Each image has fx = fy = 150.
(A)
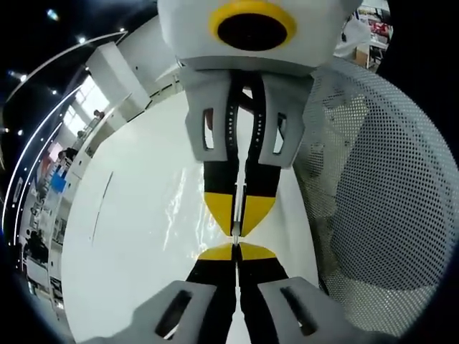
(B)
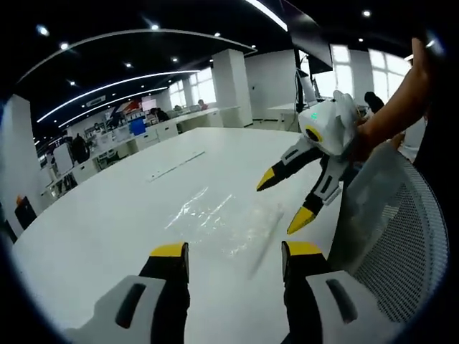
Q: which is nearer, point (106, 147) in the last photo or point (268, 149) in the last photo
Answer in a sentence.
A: When point (106, 147) in the last photo and point (268, 149) in the last photo are compared by distance to the camera, the closer is point (268, 149) in the last photo.
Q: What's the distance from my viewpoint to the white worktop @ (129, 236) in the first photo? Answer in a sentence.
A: The distance between the lens and the white worktop @ (129, 236) in the first photo is 10.3 in.
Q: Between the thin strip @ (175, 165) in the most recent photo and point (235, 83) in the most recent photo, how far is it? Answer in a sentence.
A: The distance separating point (235, 83) in the most recent photo and the thin strip @ (175, 165) in the most recent photo is roughly 156.7 in.
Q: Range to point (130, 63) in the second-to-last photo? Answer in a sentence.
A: As far as I can tell, point (130, 63) in the second-to-last photo is 111.2 in from the camera.
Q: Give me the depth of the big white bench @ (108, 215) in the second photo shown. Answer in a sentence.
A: The big white bench @ (108, 215) in the second photo shown lies at roughly 14.2 in from the camera.
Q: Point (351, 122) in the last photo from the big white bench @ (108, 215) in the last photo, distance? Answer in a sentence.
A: The vector from point (351, 122) in the last photo to the big white bench @ (108, 215) in the last photo has a length of 25.2 in.
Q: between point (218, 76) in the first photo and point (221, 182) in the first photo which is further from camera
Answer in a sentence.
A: Seen from the camera, of point (218, 76) in the first photo and point (221, 182) in the first photo the further one is point (221, 182) in the first photo.
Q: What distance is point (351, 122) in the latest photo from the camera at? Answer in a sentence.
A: The distance between the lens and point (351, 122) in the latest photo is 5.4 in.
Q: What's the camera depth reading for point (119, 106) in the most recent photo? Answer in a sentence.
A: The distance between the camera and point (119, 106) in the most recent photo comes out to 177.8 in.
